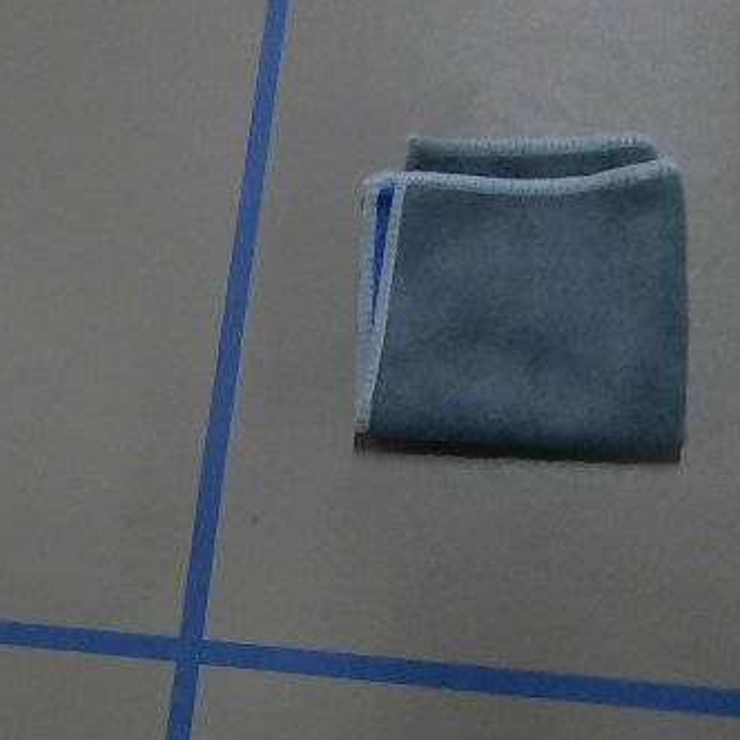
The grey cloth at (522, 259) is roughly 12.8 cm across.
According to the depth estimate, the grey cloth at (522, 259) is 42.1 cm from the camera.
